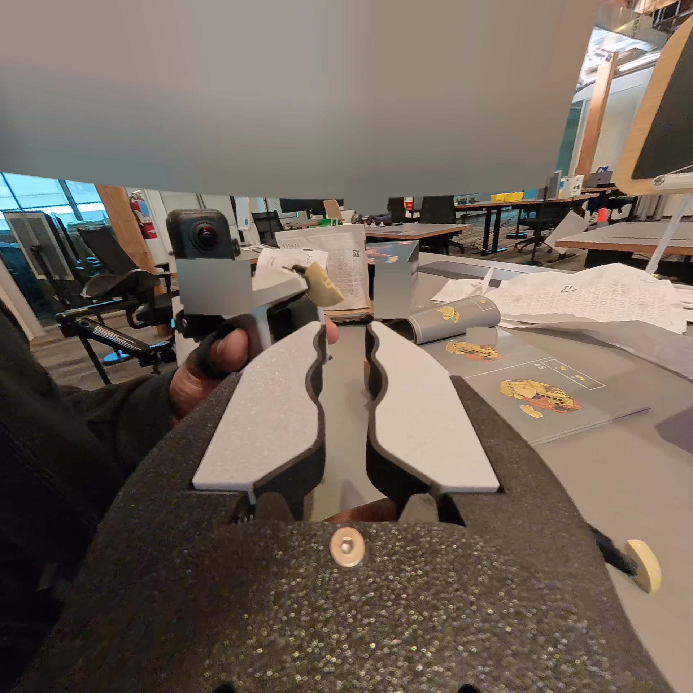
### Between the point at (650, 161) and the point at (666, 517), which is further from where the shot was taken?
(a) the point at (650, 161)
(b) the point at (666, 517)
(a)

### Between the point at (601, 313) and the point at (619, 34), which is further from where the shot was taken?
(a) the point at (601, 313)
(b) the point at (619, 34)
(b)

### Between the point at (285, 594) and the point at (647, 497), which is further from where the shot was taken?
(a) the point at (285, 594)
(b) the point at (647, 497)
(b)

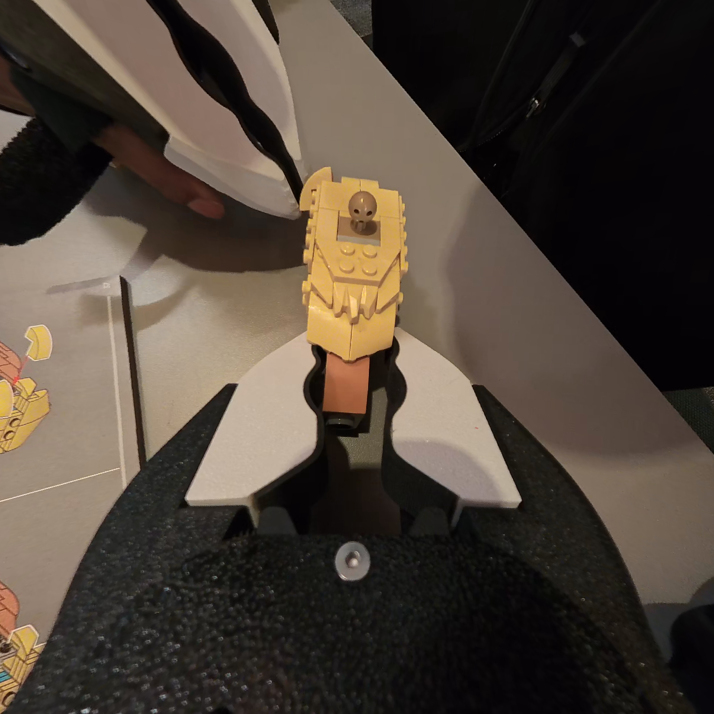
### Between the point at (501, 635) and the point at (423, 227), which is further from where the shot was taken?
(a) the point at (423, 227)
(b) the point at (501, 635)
(a)

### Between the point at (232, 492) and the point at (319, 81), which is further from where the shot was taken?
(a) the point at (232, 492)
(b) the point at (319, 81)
(b)

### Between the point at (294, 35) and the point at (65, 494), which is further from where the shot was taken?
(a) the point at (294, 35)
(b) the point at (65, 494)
(a)

